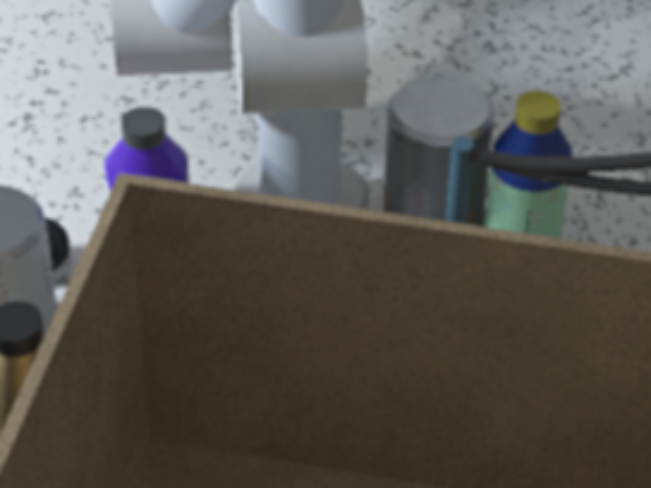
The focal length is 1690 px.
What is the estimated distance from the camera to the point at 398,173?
116.5 cm

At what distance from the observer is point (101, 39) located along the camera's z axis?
4.537ft

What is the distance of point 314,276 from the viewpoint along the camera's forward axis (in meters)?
0.947

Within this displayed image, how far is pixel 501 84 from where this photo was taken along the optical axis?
1.346 m

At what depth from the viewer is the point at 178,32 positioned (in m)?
1.161
